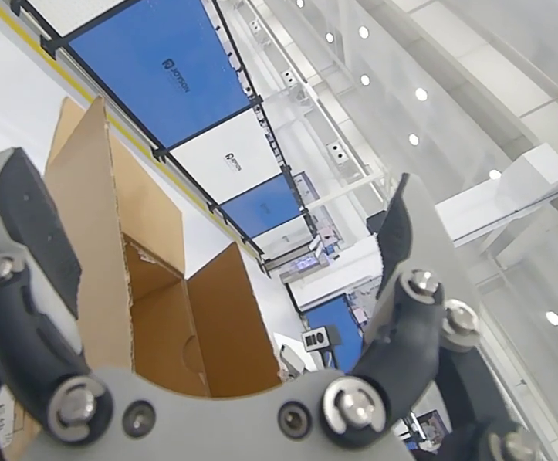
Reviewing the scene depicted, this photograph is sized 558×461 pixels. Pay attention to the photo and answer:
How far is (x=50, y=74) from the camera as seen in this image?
200.0 cm

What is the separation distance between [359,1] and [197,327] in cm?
1074.4

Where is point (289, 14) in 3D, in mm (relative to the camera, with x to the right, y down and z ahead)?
(436, -6605, 10577)

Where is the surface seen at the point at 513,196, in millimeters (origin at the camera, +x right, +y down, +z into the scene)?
(4536, -681, 7808)

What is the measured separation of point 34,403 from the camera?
0.301ft

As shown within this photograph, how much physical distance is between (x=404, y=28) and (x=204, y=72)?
314.61 inches

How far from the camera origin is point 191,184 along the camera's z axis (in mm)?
4189

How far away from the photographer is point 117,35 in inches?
85.70

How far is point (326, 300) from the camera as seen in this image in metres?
8.469

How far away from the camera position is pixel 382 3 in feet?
29.268

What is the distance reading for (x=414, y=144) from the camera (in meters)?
10.089

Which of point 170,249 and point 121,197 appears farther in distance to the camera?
point 170,249

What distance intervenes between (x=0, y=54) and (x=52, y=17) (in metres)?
0.529

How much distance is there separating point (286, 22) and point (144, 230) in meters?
11.880

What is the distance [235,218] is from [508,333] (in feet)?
25.547

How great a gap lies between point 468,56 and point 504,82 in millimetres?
860

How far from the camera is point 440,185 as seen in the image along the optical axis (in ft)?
32.119

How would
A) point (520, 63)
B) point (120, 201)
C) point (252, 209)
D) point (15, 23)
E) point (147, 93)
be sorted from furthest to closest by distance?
1. point (520, 63)
2. point (252, 209)
3. point (147, 93)
4. point (15, 23)
5. point (120, 201)

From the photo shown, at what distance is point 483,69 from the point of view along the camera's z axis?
25.002 ft

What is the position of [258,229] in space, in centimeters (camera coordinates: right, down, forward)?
(-29.8, -1.3, 575.3)

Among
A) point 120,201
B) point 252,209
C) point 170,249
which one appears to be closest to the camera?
point 120,201

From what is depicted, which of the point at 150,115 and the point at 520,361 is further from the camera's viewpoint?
the point at 520,361

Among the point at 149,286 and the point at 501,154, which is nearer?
the point at 149,286
